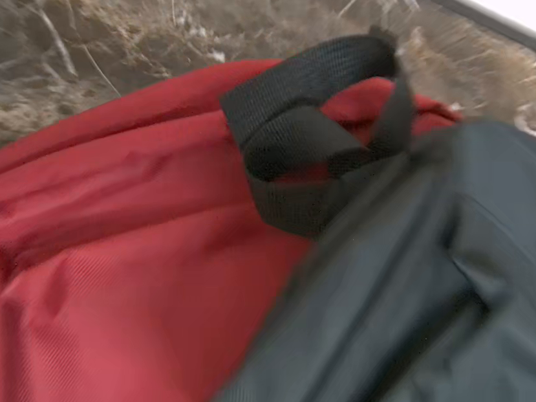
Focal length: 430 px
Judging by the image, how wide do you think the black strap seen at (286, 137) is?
Probably around 8.4 centimetres.
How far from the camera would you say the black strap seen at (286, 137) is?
Somewhere near 20.5 centimetres.
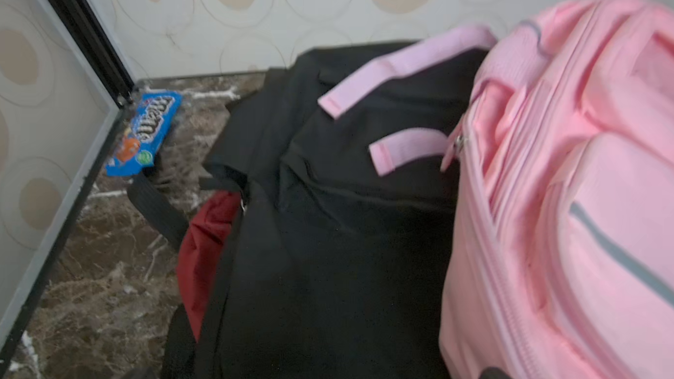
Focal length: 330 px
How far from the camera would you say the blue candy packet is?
Somewhere near 42.3 centimetres.
